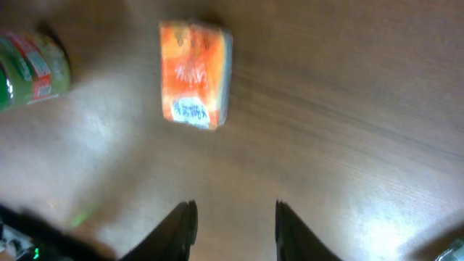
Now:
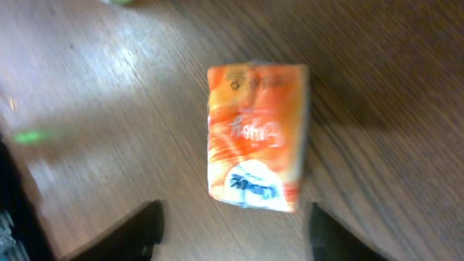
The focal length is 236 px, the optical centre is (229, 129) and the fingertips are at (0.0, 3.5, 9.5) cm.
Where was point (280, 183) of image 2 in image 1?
[207, 109]
